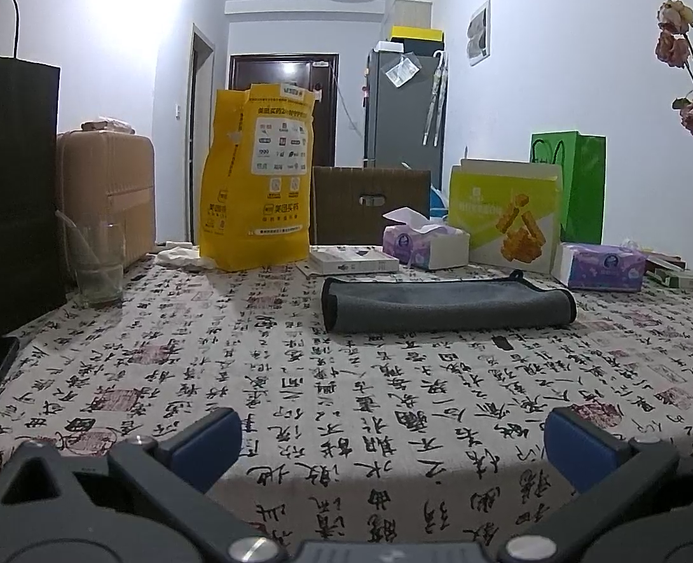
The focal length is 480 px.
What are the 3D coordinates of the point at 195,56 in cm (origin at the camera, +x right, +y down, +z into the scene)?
(-139.9, -201.9, 379.9)

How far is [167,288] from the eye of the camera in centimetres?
65.3

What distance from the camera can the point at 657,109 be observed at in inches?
39.55

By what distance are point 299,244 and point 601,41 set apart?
1203 millimetres

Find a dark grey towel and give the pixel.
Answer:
(447, 305)

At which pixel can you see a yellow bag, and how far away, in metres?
(256,189), 0.741 metres

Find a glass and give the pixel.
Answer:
[95, 264]

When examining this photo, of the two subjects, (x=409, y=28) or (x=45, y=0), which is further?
(x=409, y=28)

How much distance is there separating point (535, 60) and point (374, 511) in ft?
6.538

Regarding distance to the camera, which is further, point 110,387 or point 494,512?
point 110,387

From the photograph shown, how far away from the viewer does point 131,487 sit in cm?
7.6

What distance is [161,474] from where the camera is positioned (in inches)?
3.10

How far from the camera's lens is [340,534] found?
0.846 feet

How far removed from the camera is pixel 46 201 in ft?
1.692

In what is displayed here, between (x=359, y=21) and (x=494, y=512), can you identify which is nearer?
(x=494, y=512)

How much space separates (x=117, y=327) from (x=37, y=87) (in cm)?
31.7

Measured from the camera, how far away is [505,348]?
0.453m

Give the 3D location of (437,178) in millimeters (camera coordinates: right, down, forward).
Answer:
(656, -761, 3395)

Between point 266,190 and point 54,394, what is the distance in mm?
493

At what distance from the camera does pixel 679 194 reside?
949 mm
